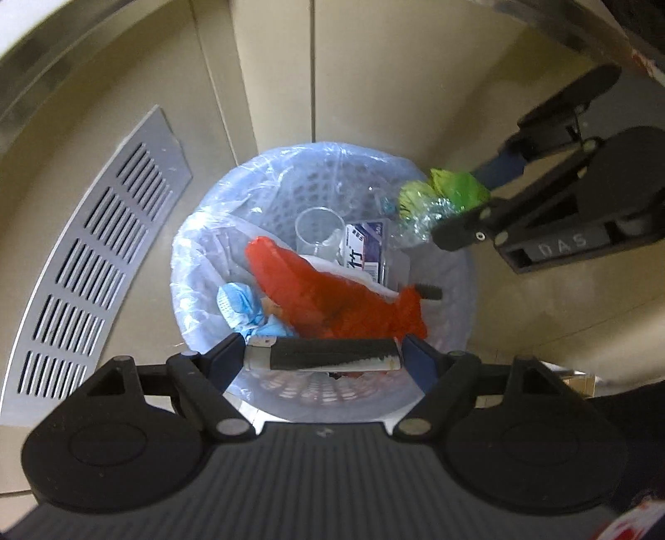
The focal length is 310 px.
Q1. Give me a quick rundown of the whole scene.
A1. Wrist-cam view down into a lined bin with mixed rubbish in it, standing by beige panels with a slotted grille on the left. The near gripper holds a dark and pale bar-shaped item over the bin. A second black gripper comes in from the right with a crinkly clear and green item at its tips.

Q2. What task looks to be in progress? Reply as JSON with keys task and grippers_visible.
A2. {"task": "handling items over a trash bin, probably throwing them away", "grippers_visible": 2}

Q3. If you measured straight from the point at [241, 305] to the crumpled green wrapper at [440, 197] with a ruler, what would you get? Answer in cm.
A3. Around 17.2 cm, point to point.

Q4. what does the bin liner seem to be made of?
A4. thin translucent plastic film

